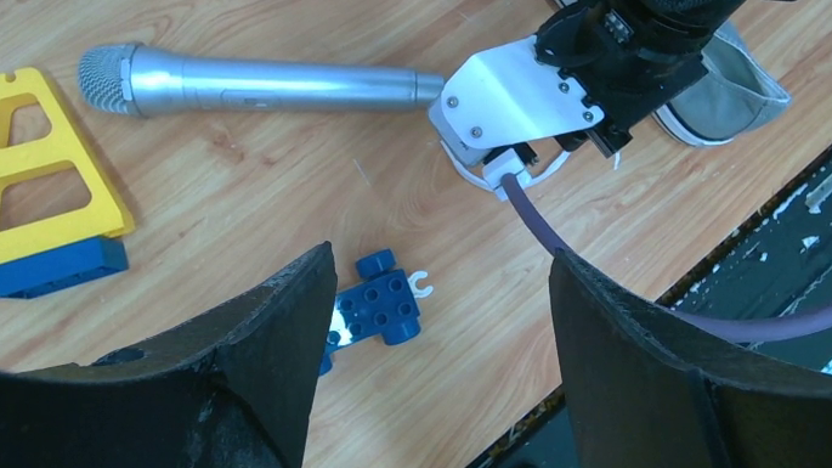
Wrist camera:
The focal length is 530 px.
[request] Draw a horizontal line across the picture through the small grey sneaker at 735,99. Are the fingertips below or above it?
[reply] below
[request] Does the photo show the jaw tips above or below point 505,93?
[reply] below
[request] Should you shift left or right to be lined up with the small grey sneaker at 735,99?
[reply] right
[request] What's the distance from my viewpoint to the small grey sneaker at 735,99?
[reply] 36.1 centimeters
